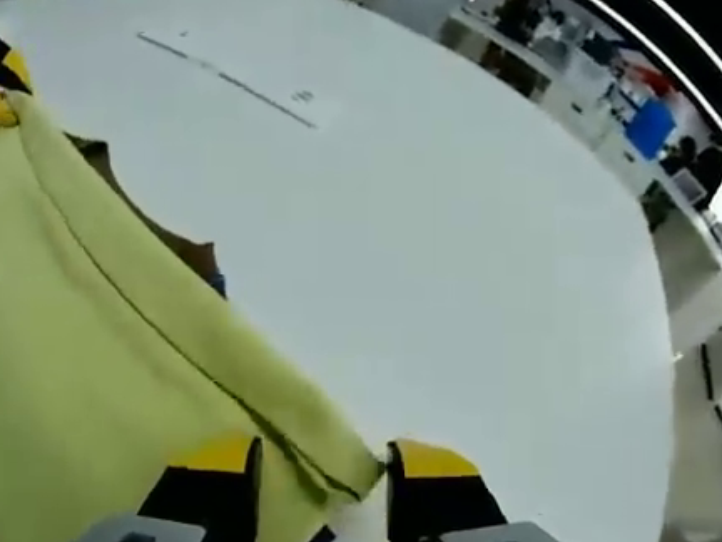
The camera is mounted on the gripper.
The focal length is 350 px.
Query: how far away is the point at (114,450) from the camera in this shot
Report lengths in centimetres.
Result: Close to 9.0 centimetres.
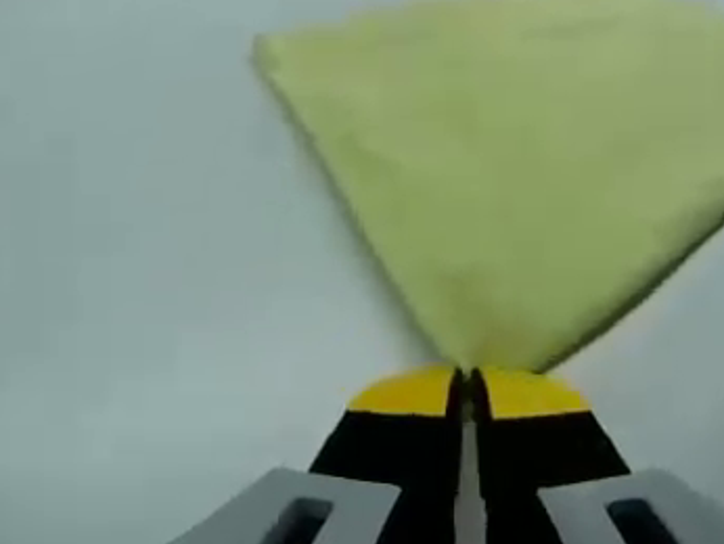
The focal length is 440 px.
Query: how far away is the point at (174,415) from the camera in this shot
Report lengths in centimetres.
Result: Close to 13.1 centimetres.
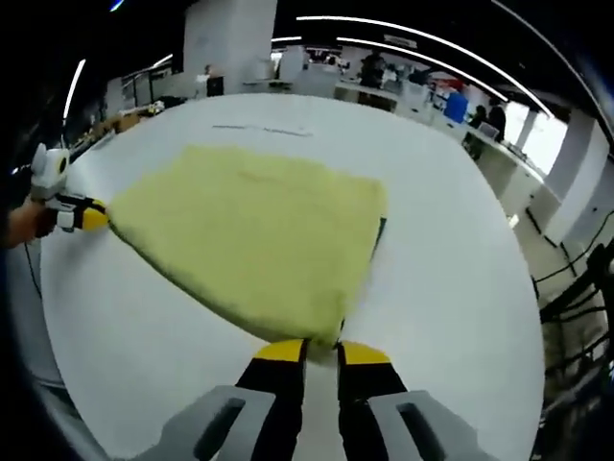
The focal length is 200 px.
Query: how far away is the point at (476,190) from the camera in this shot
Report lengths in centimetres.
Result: Close to 32.5 centimetres.
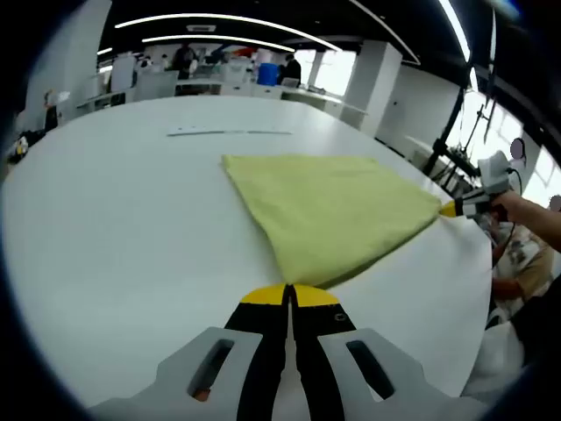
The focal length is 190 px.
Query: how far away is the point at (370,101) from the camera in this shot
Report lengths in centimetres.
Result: Close to 343.5 centimetres.
